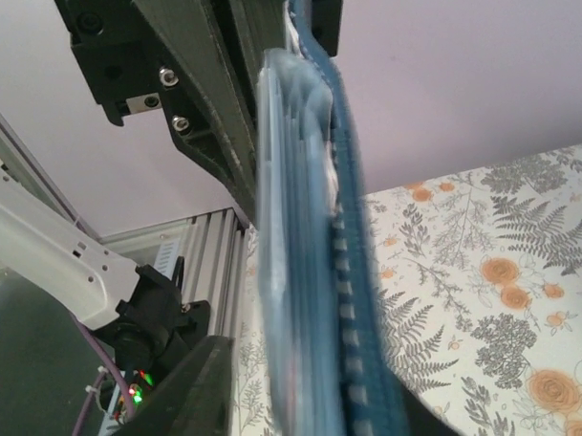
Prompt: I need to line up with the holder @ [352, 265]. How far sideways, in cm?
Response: right by 1.1cm

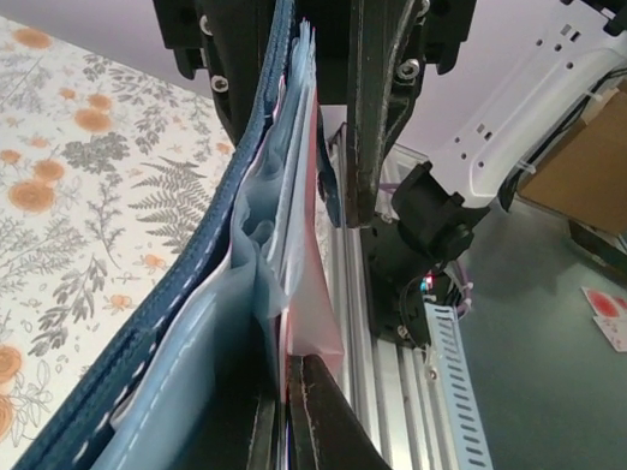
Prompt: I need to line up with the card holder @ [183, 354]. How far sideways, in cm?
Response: left by 1.4cm

